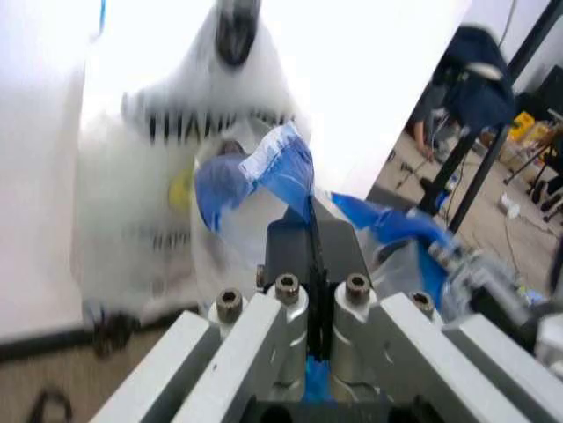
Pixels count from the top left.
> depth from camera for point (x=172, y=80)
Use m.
0.36 m
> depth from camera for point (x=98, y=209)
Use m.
0.37 m
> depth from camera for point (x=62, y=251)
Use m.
0.45 m
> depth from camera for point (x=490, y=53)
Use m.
1.03 m
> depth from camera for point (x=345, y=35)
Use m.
0.49 m
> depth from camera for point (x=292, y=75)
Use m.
0.47 m
